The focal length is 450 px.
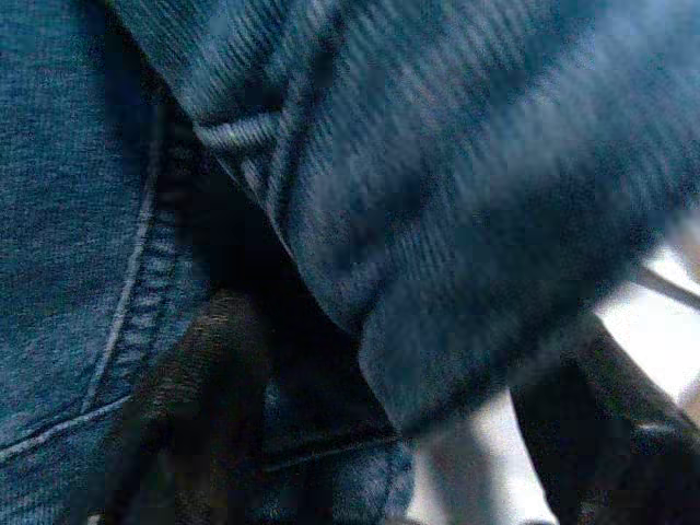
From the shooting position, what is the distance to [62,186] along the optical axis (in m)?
0.08

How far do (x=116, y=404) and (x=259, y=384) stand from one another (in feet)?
0.12

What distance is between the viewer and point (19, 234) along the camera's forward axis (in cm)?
7.9

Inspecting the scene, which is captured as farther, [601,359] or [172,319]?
[172,319]

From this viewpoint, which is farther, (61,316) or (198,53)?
(61,316)

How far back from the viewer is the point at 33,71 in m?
0.07

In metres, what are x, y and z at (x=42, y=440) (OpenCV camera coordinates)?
(-0.064, 0.037, 0.092)

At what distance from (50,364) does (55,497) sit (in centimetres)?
2.8

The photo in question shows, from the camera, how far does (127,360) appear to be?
94 millimetres

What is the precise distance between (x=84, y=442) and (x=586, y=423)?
0.316 ft

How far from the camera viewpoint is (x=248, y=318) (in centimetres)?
8.1

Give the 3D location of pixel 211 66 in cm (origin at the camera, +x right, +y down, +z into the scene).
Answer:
(-1.8, -2.6, 5.7)

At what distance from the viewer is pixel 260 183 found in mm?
62

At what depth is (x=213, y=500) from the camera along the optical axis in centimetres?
6.6

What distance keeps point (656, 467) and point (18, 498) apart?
115 millimetres

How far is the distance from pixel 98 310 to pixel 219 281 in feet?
0.08

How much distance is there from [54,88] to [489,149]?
0.240 ft

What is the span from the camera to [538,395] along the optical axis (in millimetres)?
77

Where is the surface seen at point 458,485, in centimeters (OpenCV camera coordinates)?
(2.9, 5.9, 11.6)

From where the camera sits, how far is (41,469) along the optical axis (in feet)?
0.30
